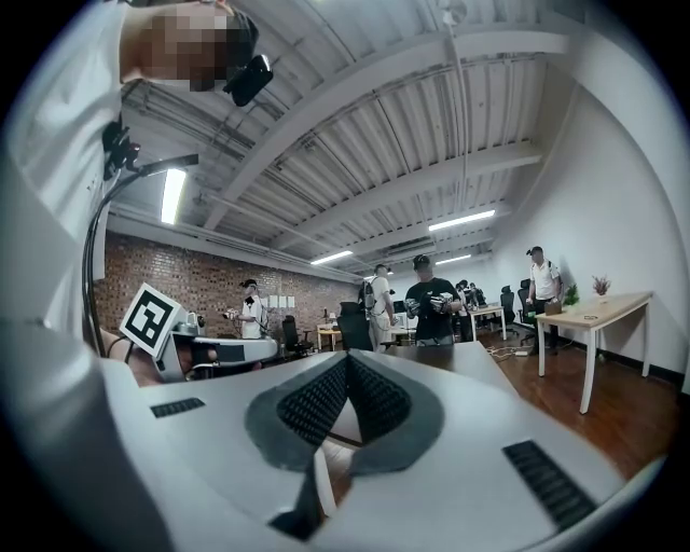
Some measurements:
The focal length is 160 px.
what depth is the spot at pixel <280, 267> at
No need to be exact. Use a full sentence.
The distance between the lens and the spot at pixel <280, 267> is 420 cm.
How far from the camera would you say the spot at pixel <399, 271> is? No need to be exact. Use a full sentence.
The spot at pixel <399, 271> sits 576 cm from the camera.
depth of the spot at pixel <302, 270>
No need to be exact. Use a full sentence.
The spot at pixel <302, 270> has a depth from the camera of 483 cm.
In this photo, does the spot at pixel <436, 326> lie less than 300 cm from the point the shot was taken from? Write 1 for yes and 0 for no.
1
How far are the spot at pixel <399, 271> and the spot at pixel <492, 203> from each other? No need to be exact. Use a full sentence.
The Euclidean distance from the spot at pixel <399, 271> to the spot at pixel <492, 203> measures 364 cm.
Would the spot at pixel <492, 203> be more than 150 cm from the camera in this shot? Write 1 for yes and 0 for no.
1
